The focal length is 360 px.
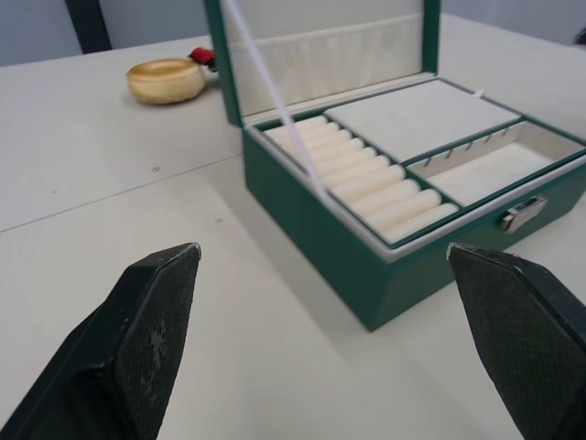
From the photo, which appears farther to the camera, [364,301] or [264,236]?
[264,236]

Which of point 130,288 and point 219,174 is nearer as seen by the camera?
point 130,288

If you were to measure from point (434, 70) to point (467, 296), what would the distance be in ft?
1.122

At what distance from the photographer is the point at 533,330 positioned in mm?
66

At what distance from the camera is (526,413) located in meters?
0.069

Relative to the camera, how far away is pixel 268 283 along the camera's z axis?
0.247 metres

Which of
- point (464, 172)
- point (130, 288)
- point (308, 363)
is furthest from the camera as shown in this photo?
point (464, 172)

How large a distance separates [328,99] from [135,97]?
0.916ft

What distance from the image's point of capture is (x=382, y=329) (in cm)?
22.2

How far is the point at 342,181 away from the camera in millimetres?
234

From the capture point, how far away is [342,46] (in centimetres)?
32.5

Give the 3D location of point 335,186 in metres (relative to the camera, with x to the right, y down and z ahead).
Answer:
(0.027, -0.021, 0.229)

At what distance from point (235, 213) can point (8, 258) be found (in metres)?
0.167

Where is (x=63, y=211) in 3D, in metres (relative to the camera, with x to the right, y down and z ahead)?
(-0.191, -0.008, 0.297)

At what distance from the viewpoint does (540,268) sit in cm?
7.1

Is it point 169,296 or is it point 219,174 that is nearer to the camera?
point 169,296

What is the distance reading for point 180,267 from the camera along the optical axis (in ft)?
0.283

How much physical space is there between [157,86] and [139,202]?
0.175 m

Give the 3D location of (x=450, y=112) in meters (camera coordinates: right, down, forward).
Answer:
(0.135, -0.092, 0.306)

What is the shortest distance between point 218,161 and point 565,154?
11.63 inches

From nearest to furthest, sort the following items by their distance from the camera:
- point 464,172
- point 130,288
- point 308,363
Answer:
point 130,288 → point 308,363 → point 464,172

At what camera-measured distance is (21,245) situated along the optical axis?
0.878 feet
